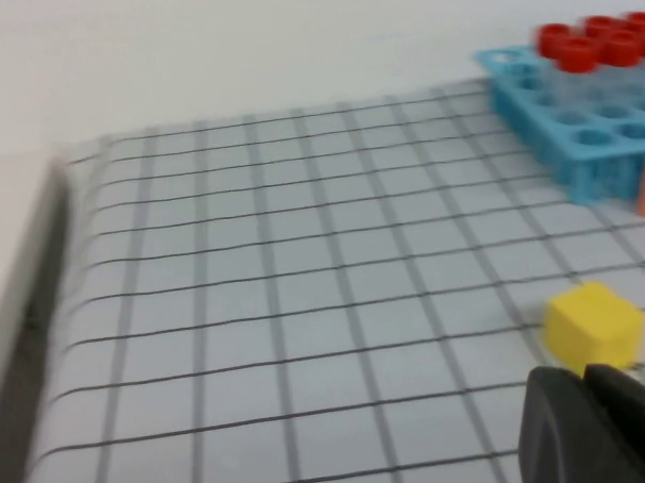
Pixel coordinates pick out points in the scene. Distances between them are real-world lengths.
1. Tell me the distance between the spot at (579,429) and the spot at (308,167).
479 millimeters
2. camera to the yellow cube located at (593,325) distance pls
331 millimeters
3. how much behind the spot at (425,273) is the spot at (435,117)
192 millimeters
